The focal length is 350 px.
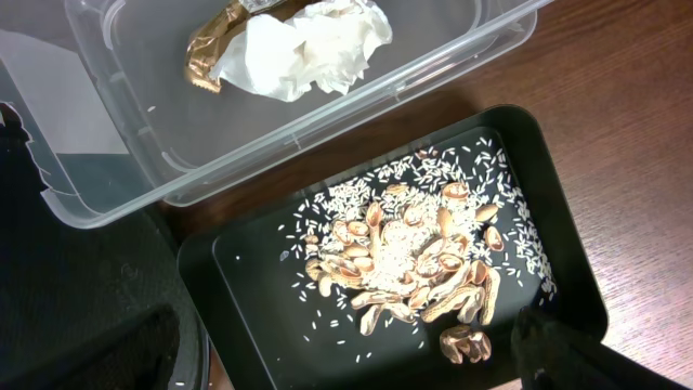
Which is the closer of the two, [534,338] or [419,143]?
[534,338]

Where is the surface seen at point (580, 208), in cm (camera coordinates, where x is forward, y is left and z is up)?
(27.9, -19.0, -1.1)

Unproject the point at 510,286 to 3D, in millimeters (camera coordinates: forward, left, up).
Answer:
(283, -135, -75)

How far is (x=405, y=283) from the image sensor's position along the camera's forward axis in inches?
11.16

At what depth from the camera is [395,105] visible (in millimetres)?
277

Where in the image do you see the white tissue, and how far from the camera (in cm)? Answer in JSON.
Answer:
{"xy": [315, 54], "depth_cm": 21.5}

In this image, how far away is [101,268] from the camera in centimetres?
29.6

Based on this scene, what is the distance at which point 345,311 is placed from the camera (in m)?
0.291

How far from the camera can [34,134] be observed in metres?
0.194

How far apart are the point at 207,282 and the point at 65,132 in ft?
0.467

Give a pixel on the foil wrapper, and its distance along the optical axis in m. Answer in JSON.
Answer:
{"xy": [211, 49], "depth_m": 0.243}

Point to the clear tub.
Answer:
(326, 120)

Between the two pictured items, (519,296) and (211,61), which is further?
(519,296)

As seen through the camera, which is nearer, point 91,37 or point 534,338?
point 534,338

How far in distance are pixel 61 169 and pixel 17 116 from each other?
45 millimetres

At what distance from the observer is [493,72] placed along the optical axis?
27.4 cm

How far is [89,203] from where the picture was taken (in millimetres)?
197

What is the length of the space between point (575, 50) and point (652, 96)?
0.070 metres

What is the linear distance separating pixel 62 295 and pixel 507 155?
39.0cm

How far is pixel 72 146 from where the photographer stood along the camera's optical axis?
213 millimetres
